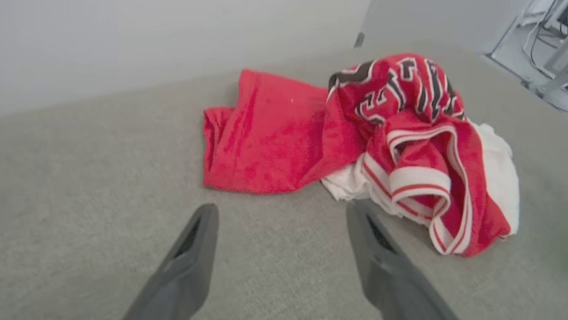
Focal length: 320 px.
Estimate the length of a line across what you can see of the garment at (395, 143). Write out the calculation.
Actual size ≈ 28.9 cm
Opposite edges: (238, 98), (517, 179)
Size in pixels = √((517 - 238)² + (179 - 98)²) = 291 px
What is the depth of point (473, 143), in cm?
28.1
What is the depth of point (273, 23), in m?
0.544
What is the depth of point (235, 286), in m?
0.223
